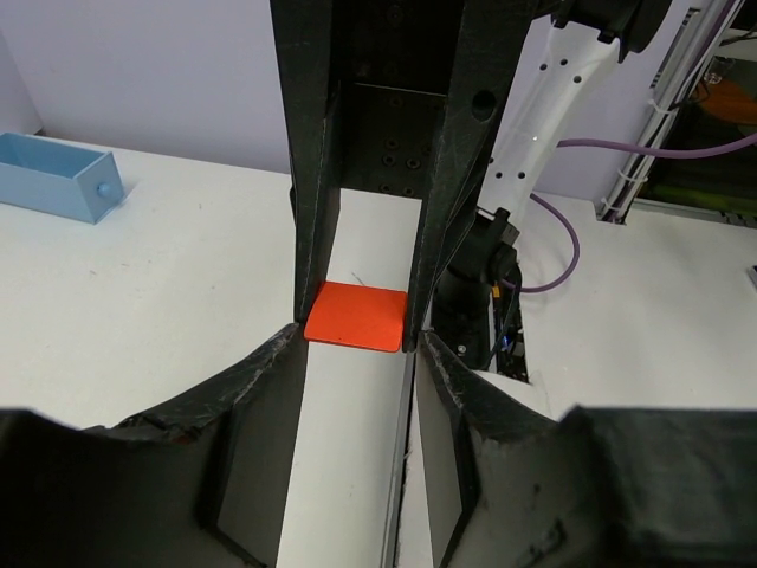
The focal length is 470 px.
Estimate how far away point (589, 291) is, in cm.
63.5
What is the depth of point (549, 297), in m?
0.62
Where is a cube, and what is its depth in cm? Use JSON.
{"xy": [357, 333], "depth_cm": 14.4}
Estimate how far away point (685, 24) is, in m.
0.58
